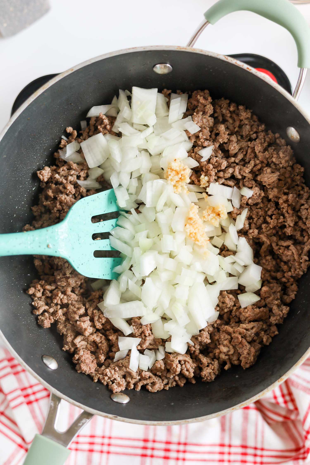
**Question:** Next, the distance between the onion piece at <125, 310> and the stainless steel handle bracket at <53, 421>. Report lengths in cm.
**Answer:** 10.4 cm

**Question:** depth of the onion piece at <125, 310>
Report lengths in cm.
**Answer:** 44.8 cm

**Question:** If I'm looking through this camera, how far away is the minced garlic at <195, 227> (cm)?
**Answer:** 44.1 cm

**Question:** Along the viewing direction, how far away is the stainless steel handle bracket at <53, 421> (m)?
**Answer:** 0.398 m

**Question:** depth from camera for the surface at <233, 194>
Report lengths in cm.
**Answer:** 46.5 cm

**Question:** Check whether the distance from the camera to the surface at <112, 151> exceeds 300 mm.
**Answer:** yes

